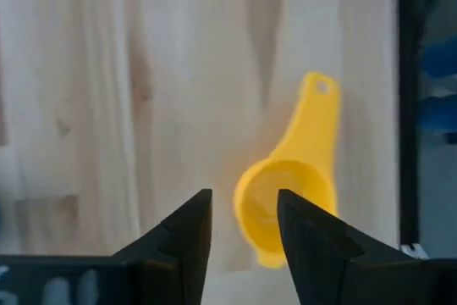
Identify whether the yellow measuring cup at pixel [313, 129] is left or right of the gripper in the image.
right

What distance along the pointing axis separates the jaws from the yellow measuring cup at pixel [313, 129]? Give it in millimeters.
90

